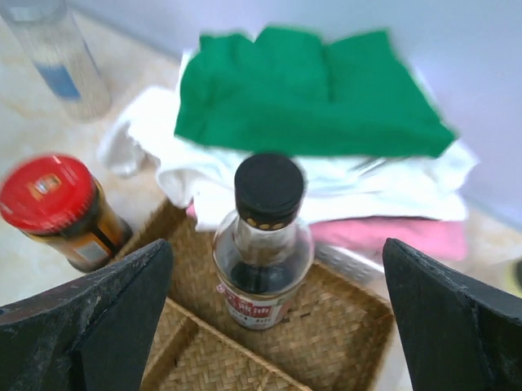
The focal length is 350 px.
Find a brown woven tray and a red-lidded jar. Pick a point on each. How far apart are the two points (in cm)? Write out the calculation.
Brown woven tray: pixel (341, 326), depth ≈ 36.9 cm
Red-lidded jar: pixel (51, 199), depth ≈ 25.9 cm
Offset in the image plane ≈ 26.7 cm
Depth offset = 36.9 - 25.9 = 11.0 cm
Straight-line distance = sqrt(offset in the image plane^2 + depth offset^2) = sqrt(26.7^2 + 11.0^2) = 28.9 cm
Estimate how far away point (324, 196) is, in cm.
29.9
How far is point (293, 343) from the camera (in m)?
0.357
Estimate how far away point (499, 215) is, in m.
0.468
